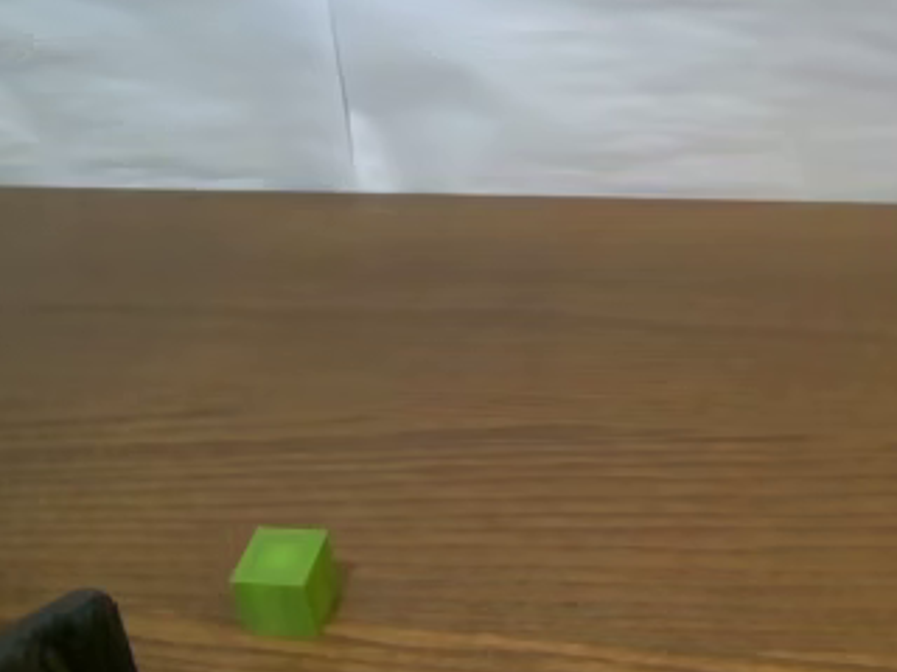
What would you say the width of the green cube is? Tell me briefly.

That'd be about 3.7 centimetres.

